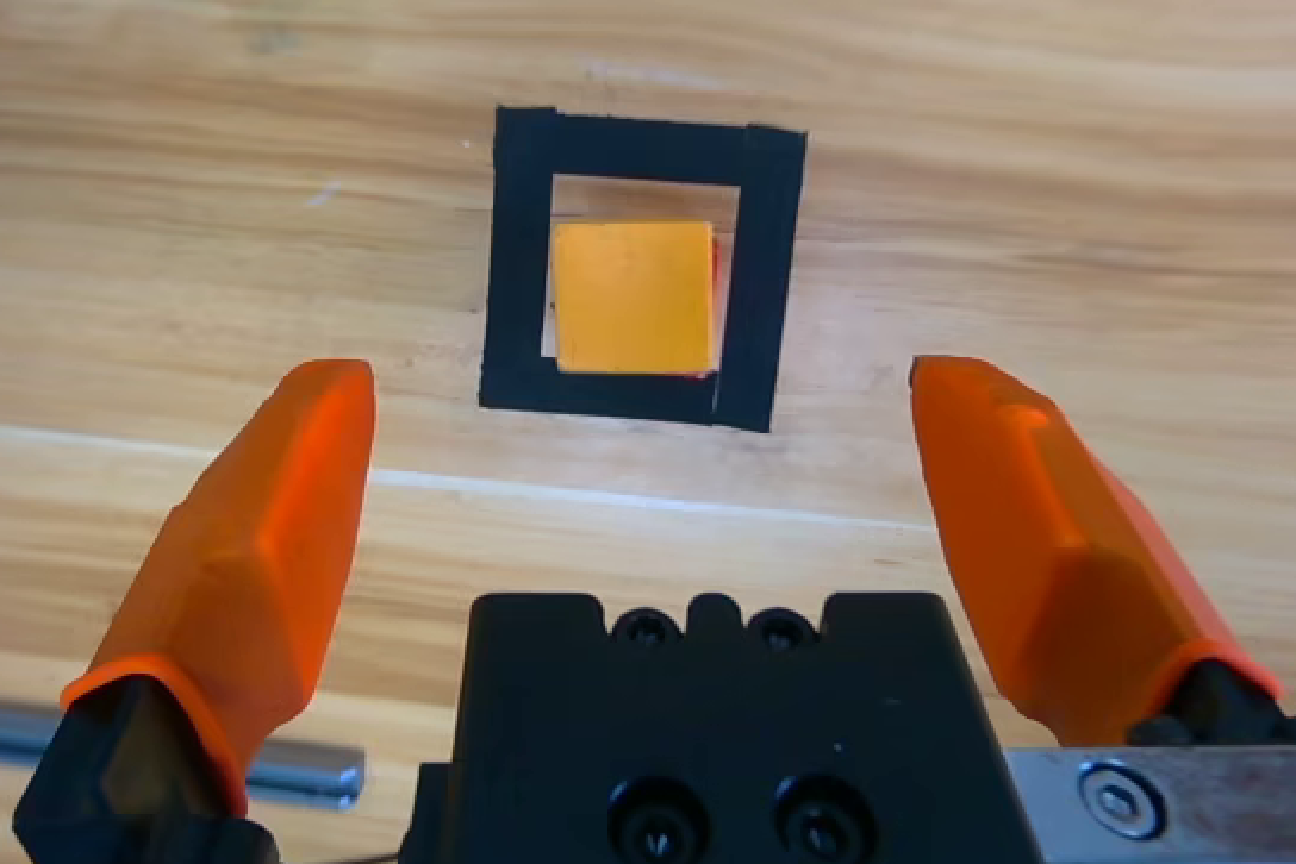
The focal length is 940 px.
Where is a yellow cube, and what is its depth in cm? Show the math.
Pixel: (632, 277)
Edges: (556, 298), (713, 298)
Apparent size = 713 − 556 = 157 px
True size ≈ 4.0 cm
Distance from the camera = focal length × true size / apparent size = 940 × 4.0 / 157 = 23.9 cm
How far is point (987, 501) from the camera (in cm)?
11.9
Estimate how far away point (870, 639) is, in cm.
7.9
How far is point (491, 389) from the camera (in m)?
0.33
